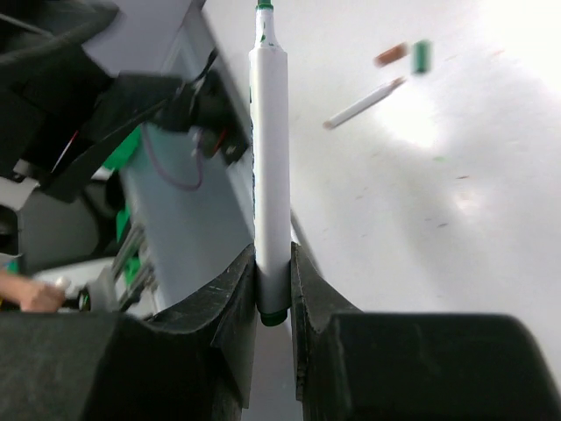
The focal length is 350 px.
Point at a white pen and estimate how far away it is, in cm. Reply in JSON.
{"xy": [382, 92], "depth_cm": 40.6}
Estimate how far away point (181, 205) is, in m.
0.793
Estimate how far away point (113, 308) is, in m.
1.052
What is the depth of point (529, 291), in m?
0.302
